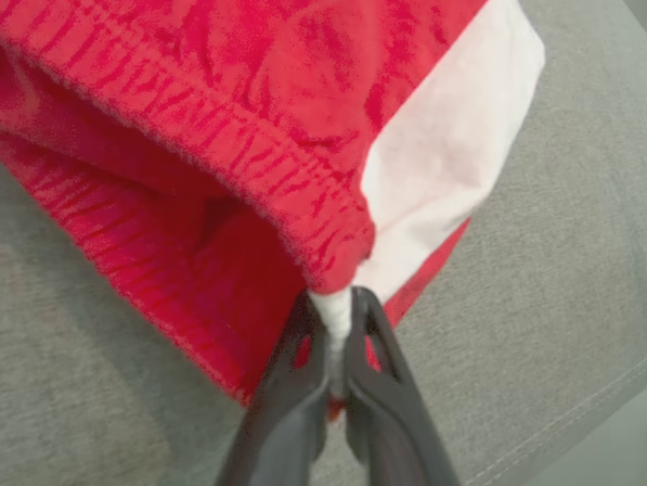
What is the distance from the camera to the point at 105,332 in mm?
121

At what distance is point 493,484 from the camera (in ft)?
0.59

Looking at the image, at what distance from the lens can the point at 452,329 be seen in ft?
0.63

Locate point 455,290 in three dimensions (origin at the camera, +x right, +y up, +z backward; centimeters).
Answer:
(5.1, -1.8, -20.2)

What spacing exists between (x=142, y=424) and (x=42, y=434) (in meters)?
0.02

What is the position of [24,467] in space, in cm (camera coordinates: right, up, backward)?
(-6.0, -4.5, -10.2)

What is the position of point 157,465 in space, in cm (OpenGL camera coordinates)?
(-3.8, -5.1, -11.7)

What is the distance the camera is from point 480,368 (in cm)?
19.5

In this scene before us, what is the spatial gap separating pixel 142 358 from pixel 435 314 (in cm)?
10.7

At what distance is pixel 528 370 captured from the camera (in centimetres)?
21.2

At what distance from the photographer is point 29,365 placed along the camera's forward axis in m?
0.11

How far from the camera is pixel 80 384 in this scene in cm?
11.3

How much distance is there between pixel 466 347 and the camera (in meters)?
0.19

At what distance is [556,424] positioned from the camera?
21.2cm
